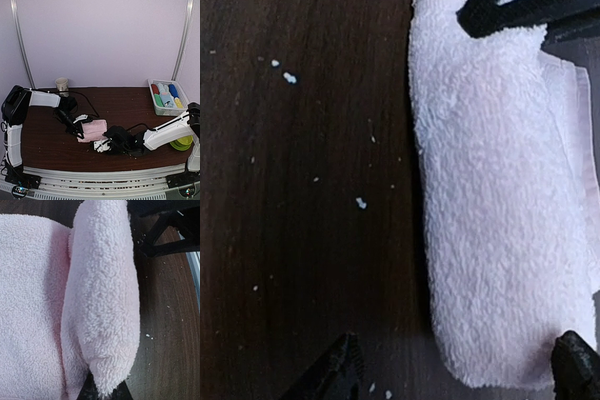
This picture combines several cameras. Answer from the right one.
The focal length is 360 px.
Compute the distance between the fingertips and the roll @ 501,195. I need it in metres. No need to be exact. 0.05
